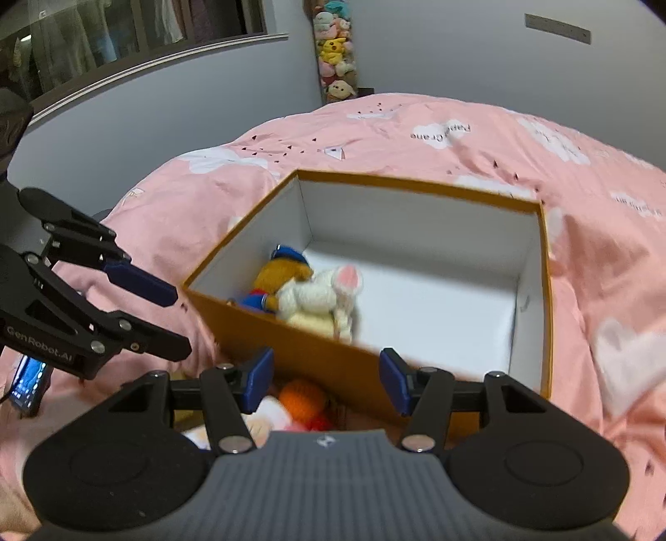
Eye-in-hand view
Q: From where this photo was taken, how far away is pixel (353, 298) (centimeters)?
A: 28.0 cm.
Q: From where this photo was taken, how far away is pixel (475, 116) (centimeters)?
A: 64.4 cm.
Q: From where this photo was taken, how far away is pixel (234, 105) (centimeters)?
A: 140.3 cm.
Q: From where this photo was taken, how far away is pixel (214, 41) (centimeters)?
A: 119.3 cm.
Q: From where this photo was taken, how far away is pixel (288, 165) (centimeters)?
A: 59.3 cm.
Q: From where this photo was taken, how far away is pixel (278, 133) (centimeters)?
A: 75.0 cm.
